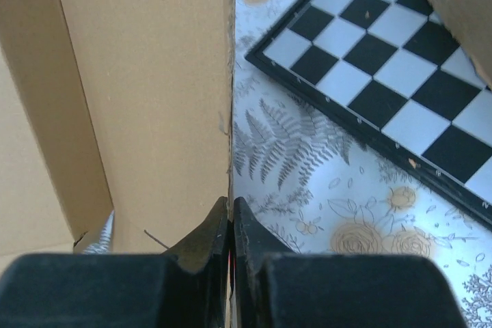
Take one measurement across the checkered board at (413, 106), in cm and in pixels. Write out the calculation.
Physical size ~ 11.2 cm
Endpoints: (381, 152), (458, 43)
Size in pixels = sqrt((458 - 381)**2 + (152 - 43)**2) = 133 px
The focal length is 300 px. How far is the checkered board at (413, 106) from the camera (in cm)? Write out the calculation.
Depth = focal length * physical size / size in pixels = 300 * 11.2 / 133 = 25.3 cm
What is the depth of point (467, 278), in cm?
21.5
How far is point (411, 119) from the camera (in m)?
0.241
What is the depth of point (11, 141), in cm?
20.0
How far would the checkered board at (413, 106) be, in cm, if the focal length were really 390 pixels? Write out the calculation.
Depth = focal length * physical size / size in pixels = 390 * 11.2 / 133 = 32.8 cm
